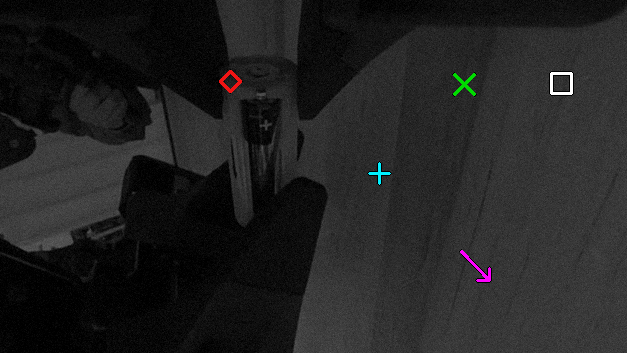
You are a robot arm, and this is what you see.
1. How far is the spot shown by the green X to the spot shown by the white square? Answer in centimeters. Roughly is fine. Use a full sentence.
The real-world distance between the spot shown by the green X and the spot shown by the white square is approximately 3 cm.
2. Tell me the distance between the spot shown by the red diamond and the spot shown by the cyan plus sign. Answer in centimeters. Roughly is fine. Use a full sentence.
From the spot shown by the red diamond to the spot shown by the cyan plus sign it is 12 cm.
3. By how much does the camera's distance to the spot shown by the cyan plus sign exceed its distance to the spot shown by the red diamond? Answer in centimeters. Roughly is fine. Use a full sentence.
In this image, the spot shown by the cyan plus sign is behind the spot shown by the red diamond by roughly 10 cm.
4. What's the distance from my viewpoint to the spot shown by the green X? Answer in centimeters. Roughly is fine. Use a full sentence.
In camera coordinates, the spot shown by the green X has a depth of 14 cm.
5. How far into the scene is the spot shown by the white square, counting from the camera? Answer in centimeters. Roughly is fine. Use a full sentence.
From where the picture was taken, the spot shown by the white square is about 11 cm away.
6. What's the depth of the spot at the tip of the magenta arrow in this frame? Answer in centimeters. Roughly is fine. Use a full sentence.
The distance between the camera and the spot at the tip of the magenta arrow comes out to 16 cm.
